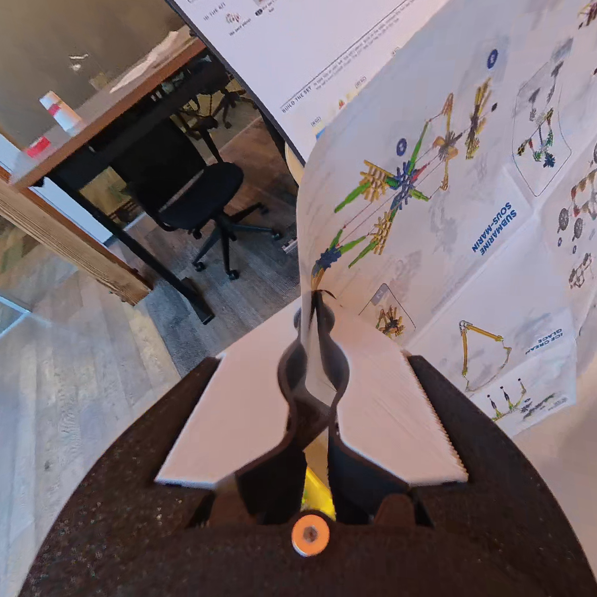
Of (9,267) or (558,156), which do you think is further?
(9,267)

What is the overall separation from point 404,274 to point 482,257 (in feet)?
0.186

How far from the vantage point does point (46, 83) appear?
290.6 cm

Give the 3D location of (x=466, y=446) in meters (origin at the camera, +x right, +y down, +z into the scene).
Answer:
(0.037, 0.033, 0.065)

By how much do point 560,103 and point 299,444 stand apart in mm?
521

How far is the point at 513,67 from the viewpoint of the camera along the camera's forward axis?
5.36 inches

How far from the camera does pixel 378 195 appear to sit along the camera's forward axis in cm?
13.3

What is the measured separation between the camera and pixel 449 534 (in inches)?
1.90

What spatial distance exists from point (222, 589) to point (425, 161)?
14.9 cm

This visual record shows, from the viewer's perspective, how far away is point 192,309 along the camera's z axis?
2.161 m

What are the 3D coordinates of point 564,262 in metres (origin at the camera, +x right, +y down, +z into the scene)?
(0.186, -0.023, 0.215)

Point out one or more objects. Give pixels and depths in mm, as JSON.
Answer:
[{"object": "wooden desk", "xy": [109, 111], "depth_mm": 1293}, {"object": "black office chair", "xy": [202, 195], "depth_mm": 2061}, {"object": "big folded instruction sheet", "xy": [477, 203], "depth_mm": 163}]

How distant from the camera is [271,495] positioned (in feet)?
0.232

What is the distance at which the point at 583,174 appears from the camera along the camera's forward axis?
19.4cm

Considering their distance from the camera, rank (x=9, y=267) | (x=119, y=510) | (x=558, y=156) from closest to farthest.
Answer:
1. (x=119, y=510)
2. (x=558, y=156)
3. (x=9, y=267)

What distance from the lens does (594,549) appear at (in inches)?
11.65

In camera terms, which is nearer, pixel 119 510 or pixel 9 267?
pixel 119 510

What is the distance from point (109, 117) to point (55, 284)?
2934 millimetres
